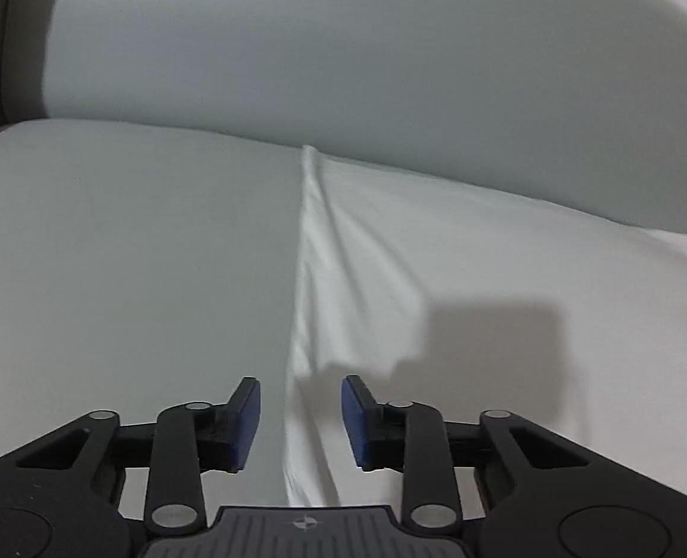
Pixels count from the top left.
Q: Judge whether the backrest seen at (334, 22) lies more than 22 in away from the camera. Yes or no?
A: no
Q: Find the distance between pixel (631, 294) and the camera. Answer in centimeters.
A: 32.9
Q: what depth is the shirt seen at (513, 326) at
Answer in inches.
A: 11.1
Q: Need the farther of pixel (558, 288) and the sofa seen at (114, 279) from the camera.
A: pixel (558, 288)
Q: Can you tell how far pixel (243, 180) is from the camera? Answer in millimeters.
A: 326
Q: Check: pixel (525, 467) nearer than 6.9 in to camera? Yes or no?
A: yes
